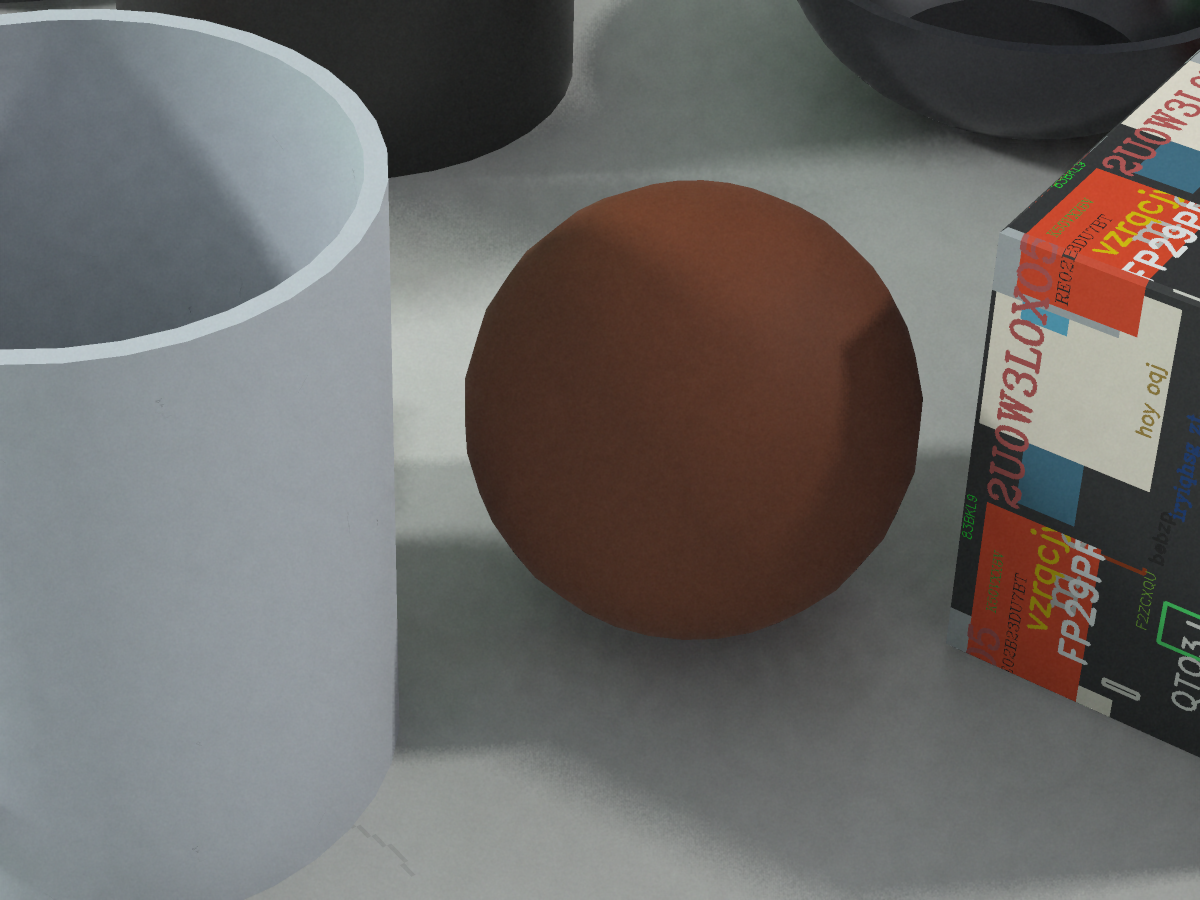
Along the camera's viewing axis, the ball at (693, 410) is 39.4 centimetres out.
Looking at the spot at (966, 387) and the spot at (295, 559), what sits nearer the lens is the spot at (295, 559).
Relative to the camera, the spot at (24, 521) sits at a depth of 34.5 centimetres.
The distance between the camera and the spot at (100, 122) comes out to 40.4 centimetres.
